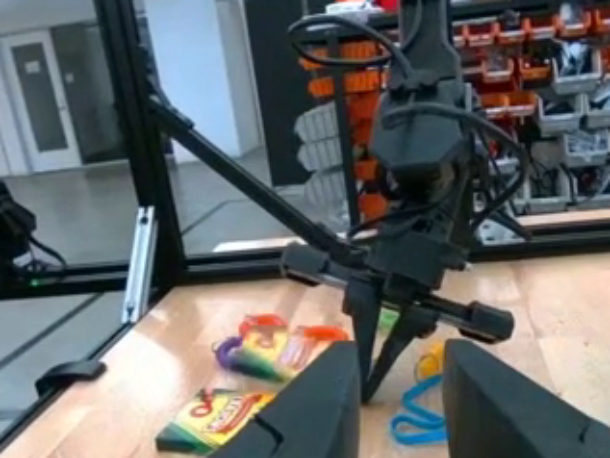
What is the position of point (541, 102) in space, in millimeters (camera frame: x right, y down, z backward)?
(845, -448, -2185)

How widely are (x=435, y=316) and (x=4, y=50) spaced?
525.9cm

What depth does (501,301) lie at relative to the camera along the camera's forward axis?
611mm

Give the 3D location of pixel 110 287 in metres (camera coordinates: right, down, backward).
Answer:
(-0.256, 0.079, -0.832)

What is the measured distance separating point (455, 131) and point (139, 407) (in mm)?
335

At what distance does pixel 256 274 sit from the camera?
2.580ft

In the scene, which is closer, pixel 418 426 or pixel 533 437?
pixel 533 437

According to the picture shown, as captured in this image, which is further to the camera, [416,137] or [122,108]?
[122,108]

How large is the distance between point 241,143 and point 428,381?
467.9 centimetres

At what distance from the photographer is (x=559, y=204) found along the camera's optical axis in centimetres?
221.5

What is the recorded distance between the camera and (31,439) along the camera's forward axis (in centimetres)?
49.1

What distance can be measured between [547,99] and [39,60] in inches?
159.69

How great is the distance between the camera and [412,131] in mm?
420

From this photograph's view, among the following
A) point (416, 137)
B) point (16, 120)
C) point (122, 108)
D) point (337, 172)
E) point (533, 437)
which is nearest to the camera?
point (533, 437)

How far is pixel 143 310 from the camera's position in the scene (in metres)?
0.73

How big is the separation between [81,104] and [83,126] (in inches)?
6.30

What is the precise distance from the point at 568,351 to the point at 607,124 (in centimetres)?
188.0

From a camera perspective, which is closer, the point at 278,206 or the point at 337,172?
the point at 278,206

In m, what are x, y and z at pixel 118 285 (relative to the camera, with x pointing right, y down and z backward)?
(-0.245, 0.076, -0.829)

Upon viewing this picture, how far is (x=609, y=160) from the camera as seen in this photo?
2.16 metres

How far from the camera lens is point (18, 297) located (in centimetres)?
85.9

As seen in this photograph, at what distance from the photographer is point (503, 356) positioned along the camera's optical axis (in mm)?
503

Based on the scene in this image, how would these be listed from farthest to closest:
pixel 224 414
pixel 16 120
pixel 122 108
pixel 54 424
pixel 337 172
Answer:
pixel 16 120 → pixel 337 172 → pixel 122 108 → pixel 54 424 → pixel 224 414
